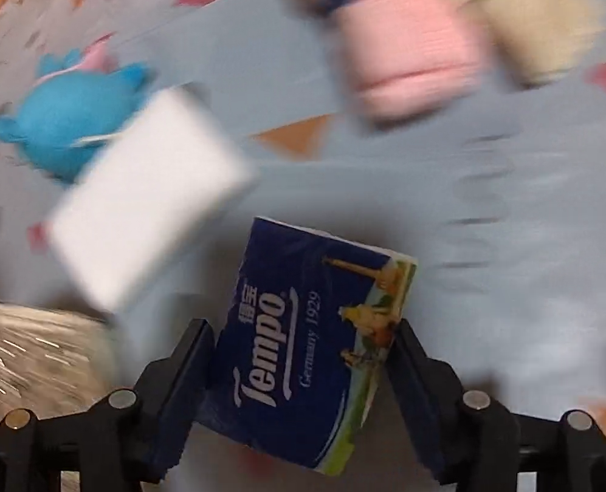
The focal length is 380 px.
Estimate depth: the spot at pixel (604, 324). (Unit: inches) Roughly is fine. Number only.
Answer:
4
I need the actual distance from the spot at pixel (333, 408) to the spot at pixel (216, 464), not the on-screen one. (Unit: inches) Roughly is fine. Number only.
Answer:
3
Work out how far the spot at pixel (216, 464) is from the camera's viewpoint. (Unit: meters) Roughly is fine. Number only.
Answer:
0.14
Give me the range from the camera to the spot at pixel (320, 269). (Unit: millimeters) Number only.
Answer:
100
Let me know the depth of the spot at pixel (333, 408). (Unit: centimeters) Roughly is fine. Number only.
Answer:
9
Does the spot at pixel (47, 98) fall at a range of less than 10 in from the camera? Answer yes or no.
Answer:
yes
